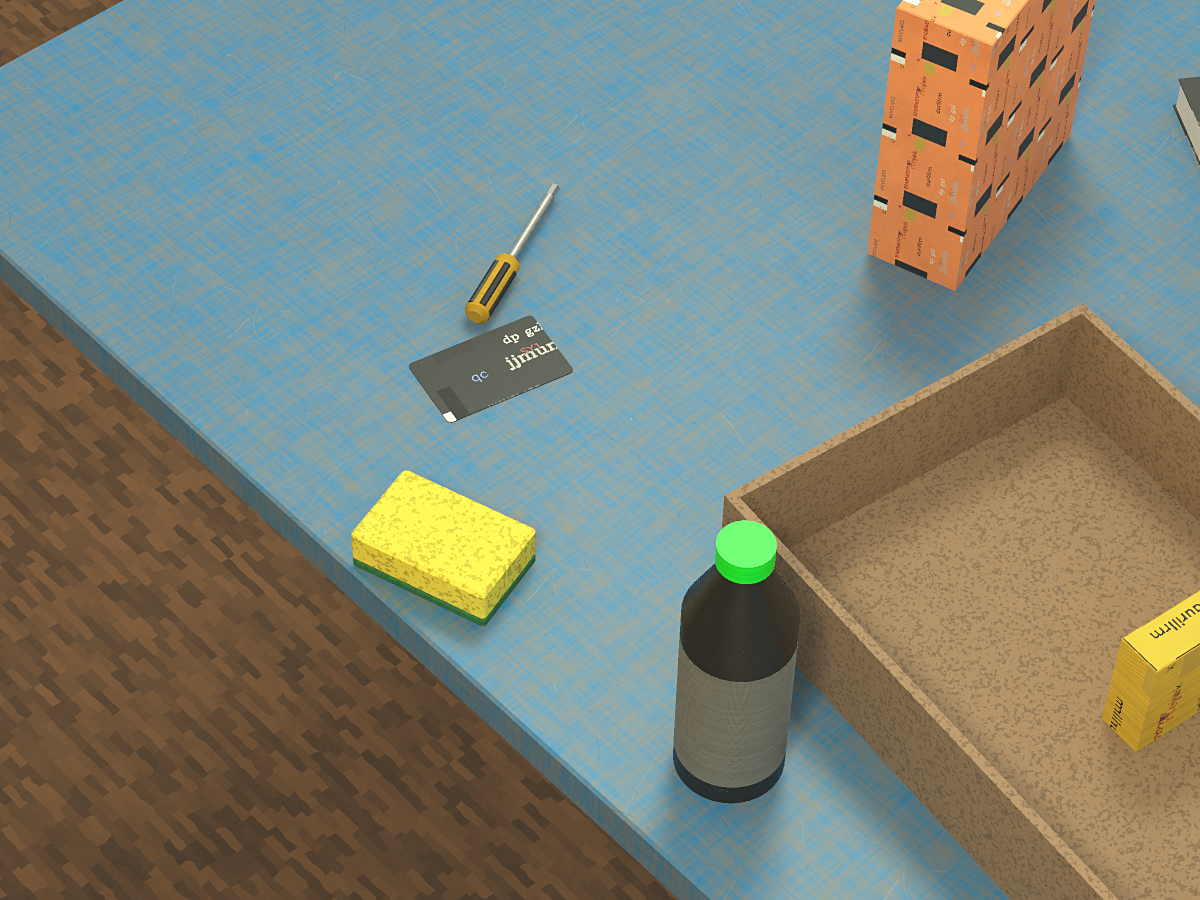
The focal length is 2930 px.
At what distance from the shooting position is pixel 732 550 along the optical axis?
4.734 ft

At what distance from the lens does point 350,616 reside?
2647mm

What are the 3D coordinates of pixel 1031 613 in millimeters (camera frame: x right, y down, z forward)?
(243, 92, 1647)

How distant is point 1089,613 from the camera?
1648mm

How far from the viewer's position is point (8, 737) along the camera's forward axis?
255.5 centimetres

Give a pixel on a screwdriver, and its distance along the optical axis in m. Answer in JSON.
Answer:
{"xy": [505, 267], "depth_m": 1.800}

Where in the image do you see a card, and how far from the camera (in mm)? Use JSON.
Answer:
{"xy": [490, 368], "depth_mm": 1766}

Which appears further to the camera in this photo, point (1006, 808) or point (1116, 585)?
point (1116, 585)

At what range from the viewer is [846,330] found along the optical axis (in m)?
1.79

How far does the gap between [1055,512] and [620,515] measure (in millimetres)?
252

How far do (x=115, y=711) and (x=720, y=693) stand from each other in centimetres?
119.3

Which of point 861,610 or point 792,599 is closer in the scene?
point 792,599

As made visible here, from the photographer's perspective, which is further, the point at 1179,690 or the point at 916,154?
the point at 916,154

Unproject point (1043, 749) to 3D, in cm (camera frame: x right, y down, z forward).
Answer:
(24.0, 16.2, 158.6)

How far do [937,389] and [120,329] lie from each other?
0.50 m

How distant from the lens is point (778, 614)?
1.47m

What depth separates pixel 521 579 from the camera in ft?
5.45

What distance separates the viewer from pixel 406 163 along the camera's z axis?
6.179 ft

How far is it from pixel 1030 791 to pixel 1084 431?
10.37 inches
